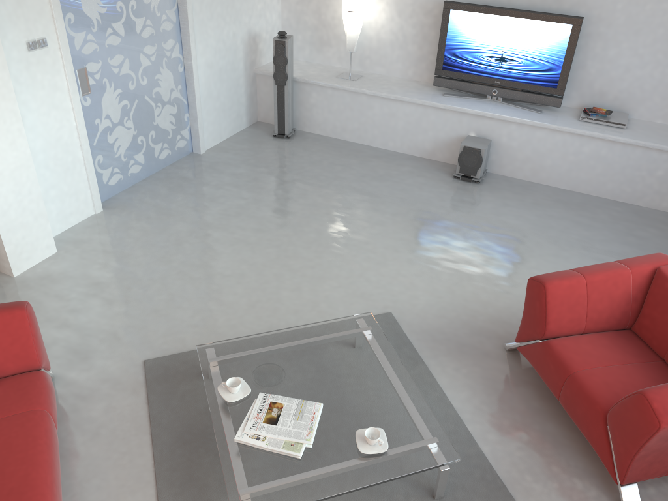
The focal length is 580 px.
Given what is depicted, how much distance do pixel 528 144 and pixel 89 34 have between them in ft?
13.7

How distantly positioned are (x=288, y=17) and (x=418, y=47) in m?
1.68

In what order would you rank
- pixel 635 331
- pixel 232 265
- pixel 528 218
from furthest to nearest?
1. pixel 528 218
2. pixel 232 265
3. pixel 635 331

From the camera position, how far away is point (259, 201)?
17.9ft

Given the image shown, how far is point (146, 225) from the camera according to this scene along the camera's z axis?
16.5ft

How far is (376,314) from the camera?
412 cm

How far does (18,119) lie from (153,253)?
1.35 meters

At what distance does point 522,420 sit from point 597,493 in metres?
0.53

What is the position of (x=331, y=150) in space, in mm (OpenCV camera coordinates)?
(-33, -1131, 6532)

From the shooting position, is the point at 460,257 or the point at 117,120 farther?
the point at 117,120

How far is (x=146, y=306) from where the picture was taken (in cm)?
410

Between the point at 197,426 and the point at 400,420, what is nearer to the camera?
the point at 400,420

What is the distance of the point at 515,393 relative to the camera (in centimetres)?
354

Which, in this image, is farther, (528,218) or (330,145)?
(330,145)

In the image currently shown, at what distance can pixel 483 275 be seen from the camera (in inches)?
180

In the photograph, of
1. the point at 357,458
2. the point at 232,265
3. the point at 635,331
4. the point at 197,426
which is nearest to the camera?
the point at 357,458

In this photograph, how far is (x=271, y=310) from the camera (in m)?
4.12

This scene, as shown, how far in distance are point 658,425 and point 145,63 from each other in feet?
16.1

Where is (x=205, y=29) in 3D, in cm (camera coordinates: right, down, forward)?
(-130, -223, 584)

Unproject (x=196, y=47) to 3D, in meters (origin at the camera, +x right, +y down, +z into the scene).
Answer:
(-1.37, -2.01, 5.75)

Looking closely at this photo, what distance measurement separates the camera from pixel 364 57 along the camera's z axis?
6830 millimetres

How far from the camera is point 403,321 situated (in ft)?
13.3

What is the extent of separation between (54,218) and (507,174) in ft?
14.4
